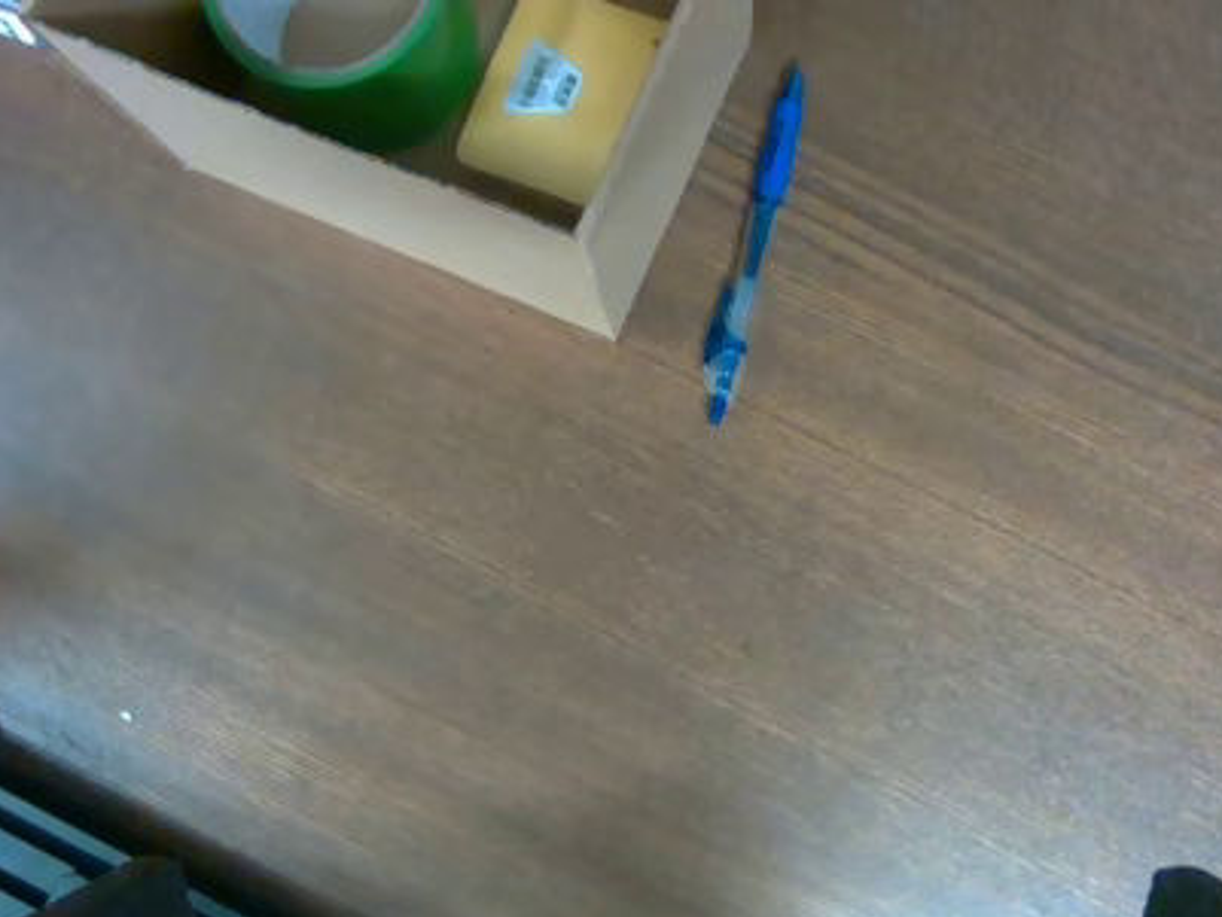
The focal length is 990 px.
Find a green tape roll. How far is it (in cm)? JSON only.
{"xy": [364, 92], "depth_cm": 35.3}
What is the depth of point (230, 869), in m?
0.380
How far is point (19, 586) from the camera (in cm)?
39.1
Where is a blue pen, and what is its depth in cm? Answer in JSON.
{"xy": [784, 126], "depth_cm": 38.4}
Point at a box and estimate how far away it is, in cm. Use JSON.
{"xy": [562, 257], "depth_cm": 30.8}
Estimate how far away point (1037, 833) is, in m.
0.368
